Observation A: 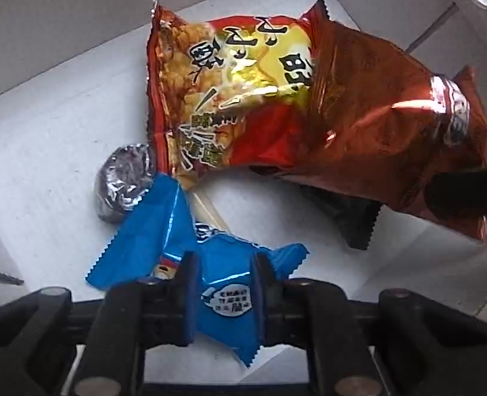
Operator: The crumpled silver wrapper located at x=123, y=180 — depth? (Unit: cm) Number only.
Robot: 19.9
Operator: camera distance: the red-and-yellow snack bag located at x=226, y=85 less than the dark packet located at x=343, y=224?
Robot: Yes.
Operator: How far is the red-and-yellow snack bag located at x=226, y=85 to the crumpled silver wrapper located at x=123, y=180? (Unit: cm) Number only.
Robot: 6.4
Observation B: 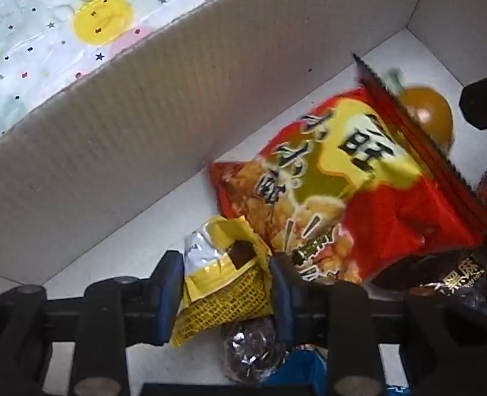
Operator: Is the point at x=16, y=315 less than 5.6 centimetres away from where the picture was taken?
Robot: No.
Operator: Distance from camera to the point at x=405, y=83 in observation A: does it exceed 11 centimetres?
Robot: Yes.
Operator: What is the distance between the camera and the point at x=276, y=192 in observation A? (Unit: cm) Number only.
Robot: 25.1
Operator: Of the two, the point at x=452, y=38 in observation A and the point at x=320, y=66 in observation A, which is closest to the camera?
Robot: point at x=320, y=66 in observation A
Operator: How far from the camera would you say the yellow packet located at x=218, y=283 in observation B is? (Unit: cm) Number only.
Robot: 14.8
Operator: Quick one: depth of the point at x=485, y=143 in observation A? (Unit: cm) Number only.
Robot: 16.5
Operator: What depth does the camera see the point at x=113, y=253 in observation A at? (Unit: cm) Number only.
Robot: 19.9
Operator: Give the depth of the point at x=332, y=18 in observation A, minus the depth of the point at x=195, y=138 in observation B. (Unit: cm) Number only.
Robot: 9.6
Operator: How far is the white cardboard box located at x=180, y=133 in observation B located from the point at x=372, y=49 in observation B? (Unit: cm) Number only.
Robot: 14.7
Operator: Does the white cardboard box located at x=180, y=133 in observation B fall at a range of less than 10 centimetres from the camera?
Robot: No.
